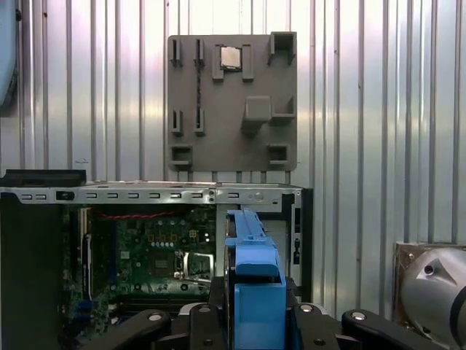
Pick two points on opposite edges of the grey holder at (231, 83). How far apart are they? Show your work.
Physical size ≈ 21.6 cm
Opposite edges: (231, 36), (231, 170)
Size in the image = 170 - 36 = 134 px
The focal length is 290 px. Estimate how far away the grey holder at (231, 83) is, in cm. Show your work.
Depth = focal length · physical size / size in the image = 290 · 21.6 / 134 = 46.7 cm
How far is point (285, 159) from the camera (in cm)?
43.4
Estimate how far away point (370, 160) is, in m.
0.471
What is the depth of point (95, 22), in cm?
47.0
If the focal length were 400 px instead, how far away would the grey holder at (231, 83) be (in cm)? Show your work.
Depth = focal length · physical size / size in the image = 400 · 21.6 / 134 = 64.5 cm
